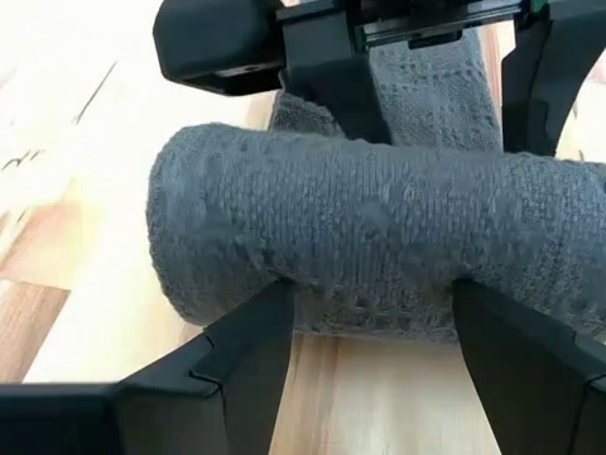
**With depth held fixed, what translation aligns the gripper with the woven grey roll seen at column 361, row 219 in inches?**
left 0.2 and up 0.9

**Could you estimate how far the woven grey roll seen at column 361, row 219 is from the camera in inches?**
3.9

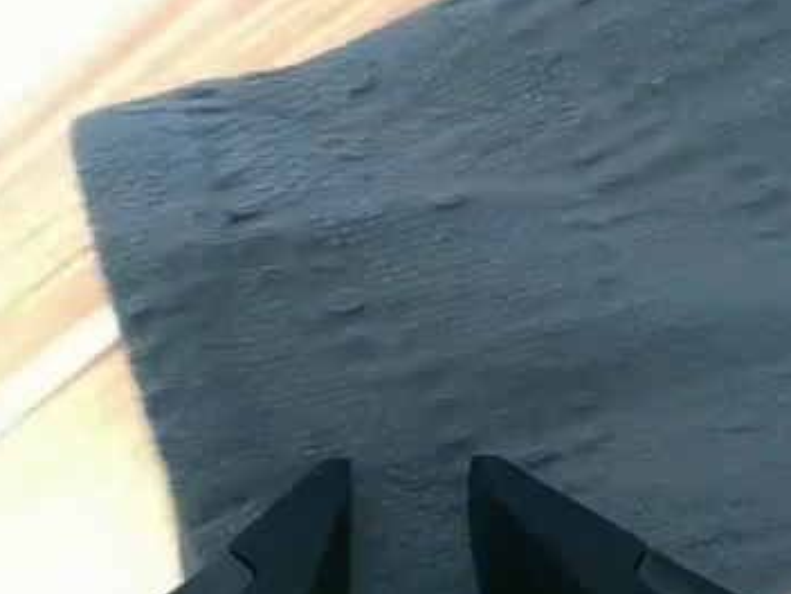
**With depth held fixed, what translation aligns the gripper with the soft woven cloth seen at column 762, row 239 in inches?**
right 2.2 and up 1.4

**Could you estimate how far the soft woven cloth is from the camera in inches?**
4.6

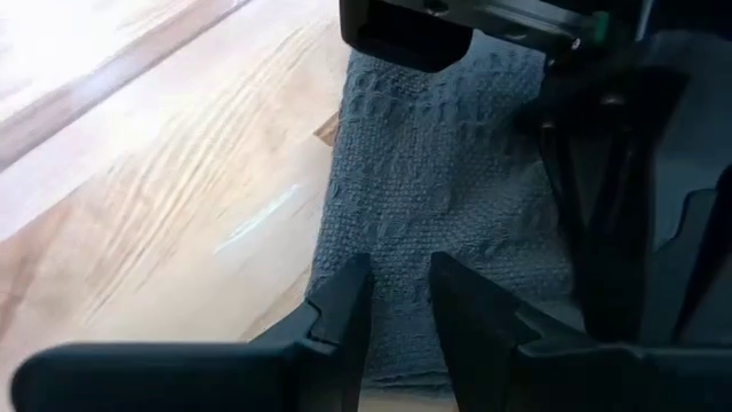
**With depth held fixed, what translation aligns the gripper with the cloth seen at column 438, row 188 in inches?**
right 0.4 and up 0.9

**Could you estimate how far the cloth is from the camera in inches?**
4.5

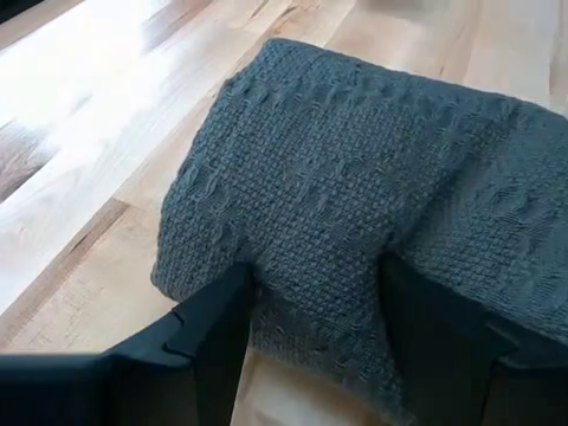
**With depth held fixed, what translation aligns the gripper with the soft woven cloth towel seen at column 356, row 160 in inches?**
right 0.5 and up 1.2

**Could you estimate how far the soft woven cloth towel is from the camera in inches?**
4.6

